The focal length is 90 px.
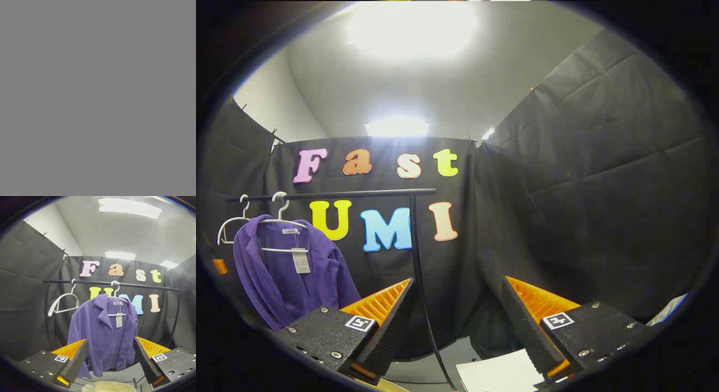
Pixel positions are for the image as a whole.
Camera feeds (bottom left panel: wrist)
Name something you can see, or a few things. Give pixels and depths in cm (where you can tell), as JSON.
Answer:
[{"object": "black metal rail", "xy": [101, 282], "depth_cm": 47.8}, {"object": "white plastic hanger", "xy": [116, 292]}, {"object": "purple ribbed jacket", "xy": [104, 332], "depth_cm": 34.6}]

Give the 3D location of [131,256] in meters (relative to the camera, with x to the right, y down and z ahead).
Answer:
(1.305, -1.776, 3.065)

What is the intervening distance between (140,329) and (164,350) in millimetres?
1195

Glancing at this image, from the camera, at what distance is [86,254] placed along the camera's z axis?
11.977 ft

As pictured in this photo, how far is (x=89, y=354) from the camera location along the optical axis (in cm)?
31.7

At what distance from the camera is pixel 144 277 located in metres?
1.239

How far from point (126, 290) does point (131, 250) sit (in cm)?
260.6

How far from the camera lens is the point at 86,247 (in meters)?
3.055

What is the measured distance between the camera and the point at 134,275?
1270 millimetres

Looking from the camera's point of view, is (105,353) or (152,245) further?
(152,245)

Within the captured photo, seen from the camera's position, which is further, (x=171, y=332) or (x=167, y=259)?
(x=167, y=259)

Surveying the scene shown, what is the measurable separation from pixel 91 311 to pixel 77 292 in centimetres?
92.5

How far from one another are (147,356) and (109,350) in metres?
0.447

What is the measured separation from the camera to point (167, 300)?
1041mm

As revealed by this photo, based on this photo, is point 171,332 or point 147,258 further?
point 147,258

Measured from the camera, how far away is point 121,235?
2060mm

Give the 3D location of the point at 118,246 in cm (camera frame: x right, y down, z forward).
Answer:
(71.7, -202.2, 269.9)

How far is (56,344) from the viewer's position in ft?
3.052
